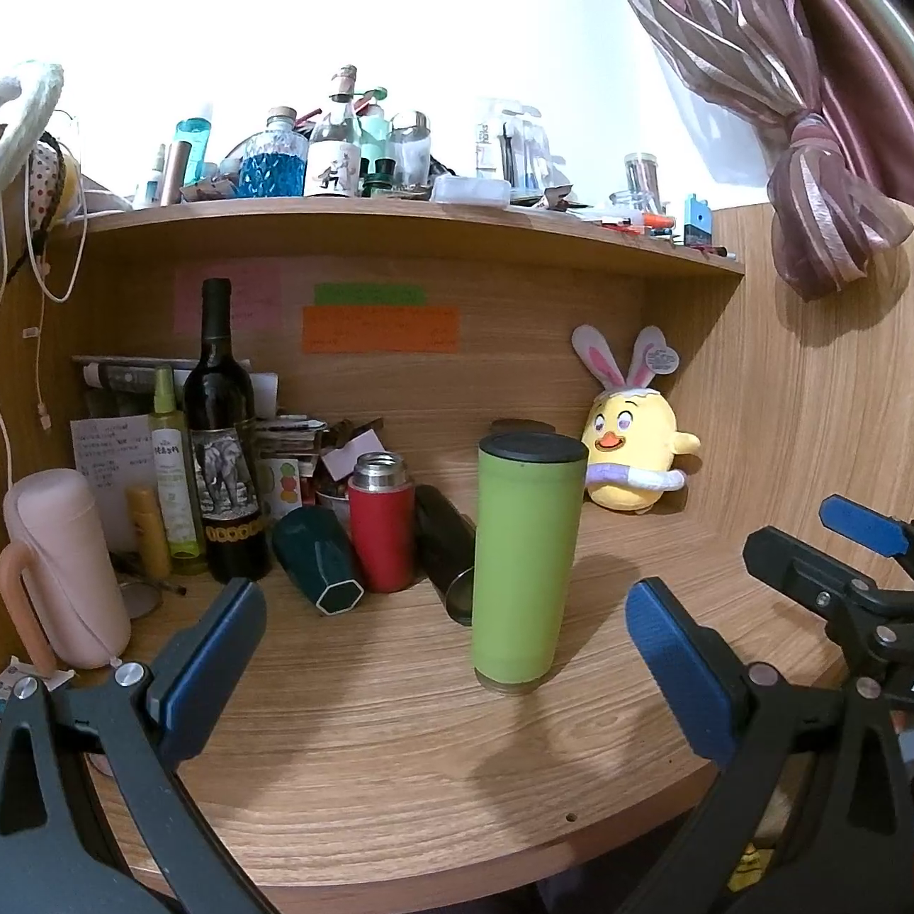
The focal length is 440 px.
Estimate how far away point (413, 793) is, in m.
0.20
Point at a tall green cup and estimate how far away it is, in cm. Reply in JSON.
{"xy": [523, 560], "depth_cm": 24.5}
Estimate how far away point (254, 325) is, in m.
0.51
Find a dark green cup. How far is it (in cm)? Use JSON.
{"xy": [317, 567], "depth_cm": 36.2}
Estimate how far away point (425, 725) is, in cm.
25.6
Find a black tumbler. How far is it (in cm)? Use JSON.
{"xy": [444, 546], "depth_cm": 39.8}
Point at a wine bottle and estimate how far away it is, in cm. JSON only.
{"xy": [224, 440], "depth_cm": 35.5}
